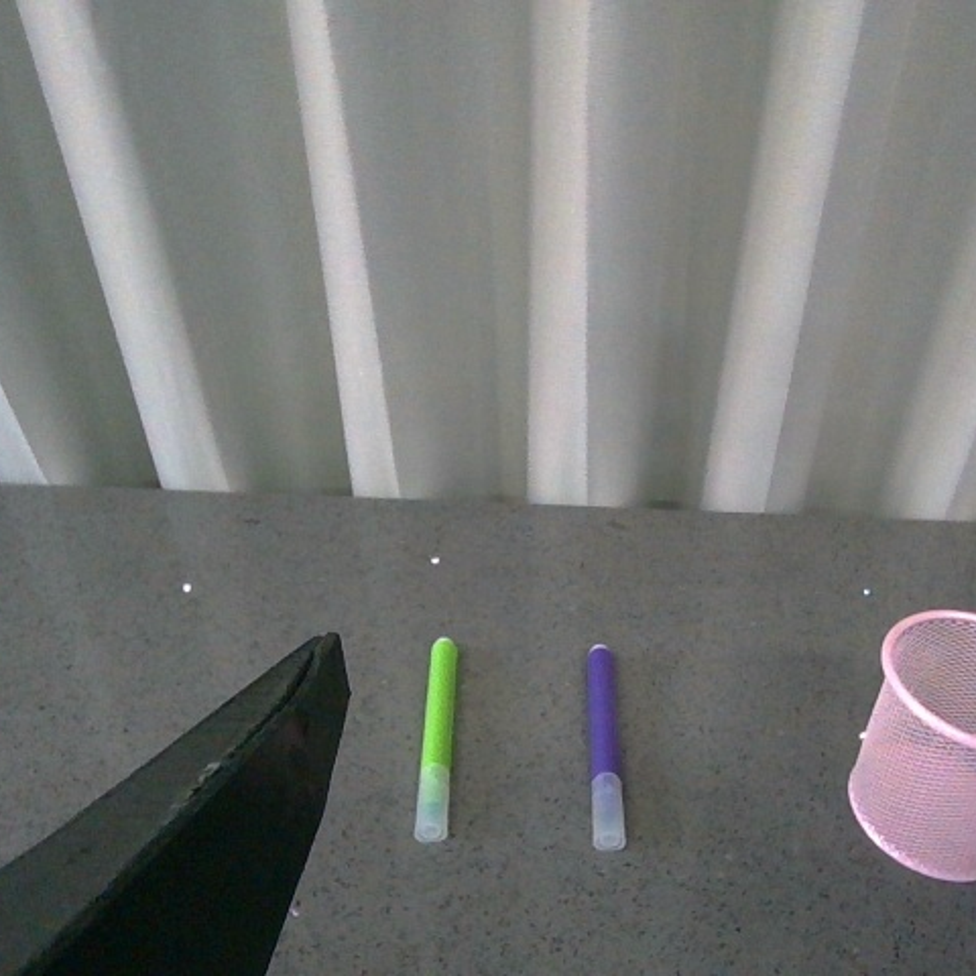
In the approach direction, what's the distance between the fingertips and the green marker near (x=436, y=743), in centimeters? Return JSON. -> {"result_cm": 23.2}
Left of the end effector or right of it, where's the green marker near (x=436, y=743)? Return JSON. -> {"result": "left"}
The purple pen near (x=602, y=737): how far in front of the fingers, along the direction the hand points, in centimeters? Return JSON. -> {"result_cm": 24.1}
